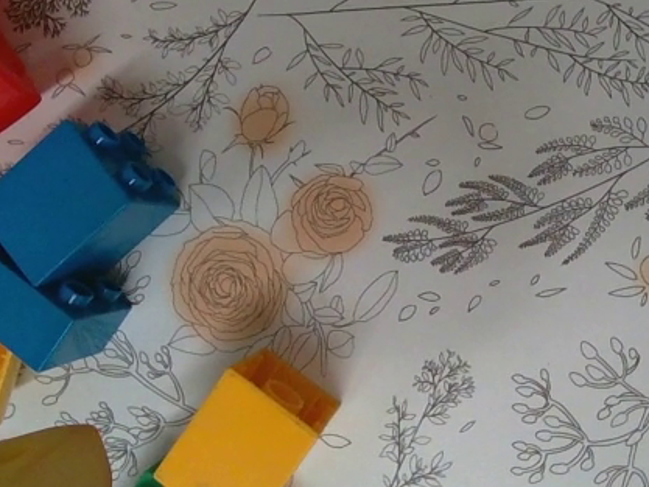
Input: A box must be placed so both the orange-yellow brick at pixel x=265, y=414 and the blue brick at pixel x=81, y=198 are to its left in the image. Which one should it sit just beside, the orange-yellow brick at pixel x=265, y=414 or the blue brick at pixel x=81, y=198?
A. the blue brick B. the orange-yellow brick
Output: B. the orange-yellow brick
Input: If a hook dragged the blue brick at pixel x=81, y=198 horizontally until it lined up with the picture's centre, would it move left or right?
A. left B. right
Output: B. right
